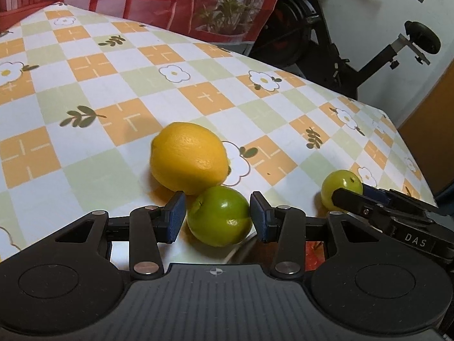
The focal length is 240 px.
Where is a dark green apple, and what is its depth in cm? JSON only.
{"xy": [219, 216], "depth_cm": 15.5}
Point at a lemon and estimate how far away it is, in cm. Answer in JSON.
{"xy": [189, 156], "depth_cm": 17.3}
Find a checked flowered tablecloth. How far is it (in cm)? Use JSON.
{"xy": [99, 90], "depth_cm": 25.3}
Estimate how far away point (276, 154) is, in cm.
28.0
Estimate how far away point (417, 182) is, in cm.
37.0
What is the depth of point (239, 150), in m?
0.26
